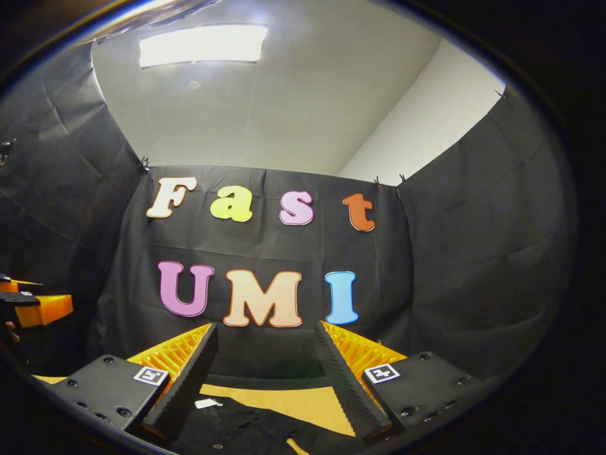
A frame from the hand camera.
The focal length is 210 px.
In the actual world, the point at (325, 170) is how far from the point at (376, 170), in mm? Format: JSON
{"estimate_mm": 1101}
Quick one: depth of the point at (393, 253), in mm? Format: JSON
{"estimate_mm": 1125}
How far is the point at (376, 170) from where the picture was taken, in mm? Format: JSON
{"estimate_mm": 2176}
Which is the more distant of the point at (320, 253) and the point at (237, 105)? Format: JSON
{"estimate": "point at (237, 105)"}
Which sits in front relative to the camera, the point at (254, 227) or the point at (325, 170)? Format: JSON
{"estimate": "point at (254, 227)"}
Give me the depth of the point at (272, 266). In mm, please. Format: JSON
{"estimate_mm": 959}
